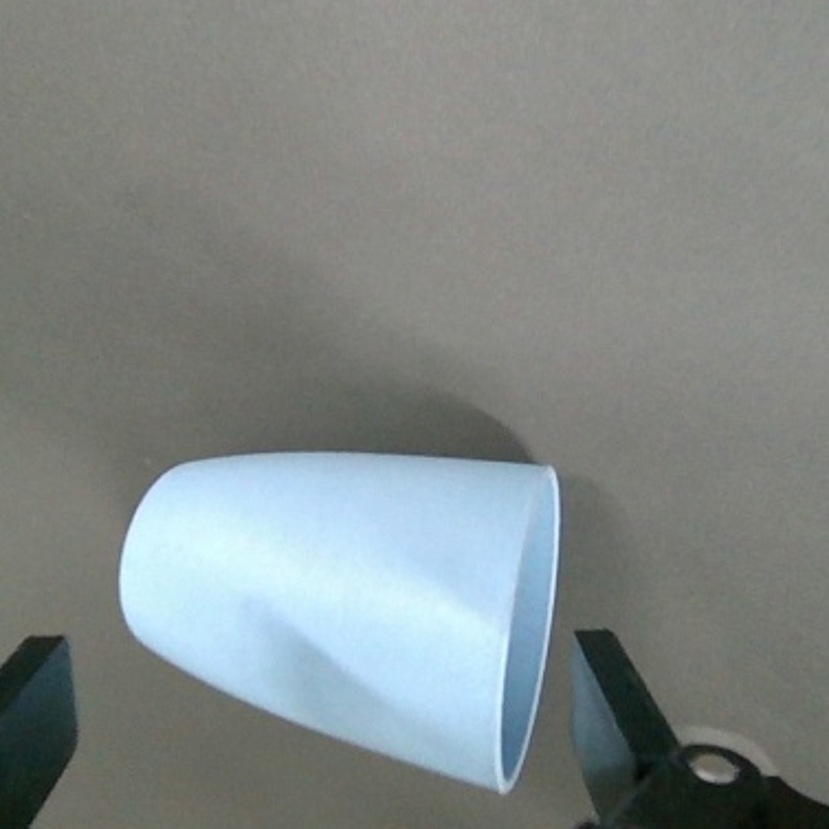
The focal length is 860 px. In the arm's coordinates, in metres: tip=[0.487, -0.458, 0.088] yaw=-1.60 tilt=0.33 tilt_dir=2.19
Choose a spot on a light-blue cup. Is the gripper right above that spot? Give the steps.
Light-blue cup: pixel (363, 597)
Going straight down, the gripper lands at: (348, 643)
Error right in the image ≈ 0.003 m
Error up in the image ≈ 0.008 m
Image right, in the arm's axes = (cos(yaw), sin(yaw)) = (cos(-1.60), sin(-1.60)) = (-0.029, -1.000)
Image up, in the arm's axes = (-sin(yaw), cos(yaw)) = (1.000, -0.029)
Move = error right · image right + error up · image up = 0.003 · (-0.029, -1.000) + 0.008 · (1.000, -0.029) = (0.008, -0.003) m
New position = tip + move = (0.487, -0.458) + (0.008, -0.003) = (0.495, -0.461) m
Distance to move = √(0.008² + (-0.003)²) = 0.009 m
Lined up (within 0.02 m)? 0.009 < 0.02, so yes
